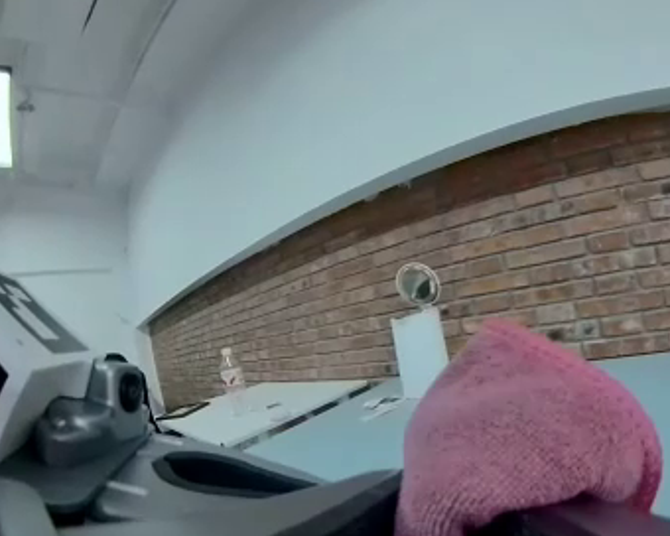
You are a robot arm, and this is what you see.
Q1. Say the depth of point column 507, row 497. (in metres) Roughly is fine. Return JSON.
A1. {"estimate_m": 0.05}

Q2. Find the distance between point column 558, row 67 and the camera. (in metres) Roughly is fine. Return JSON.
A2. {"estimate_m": 0.57}

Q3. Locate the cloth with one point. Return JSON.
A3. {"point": [505, 440]}

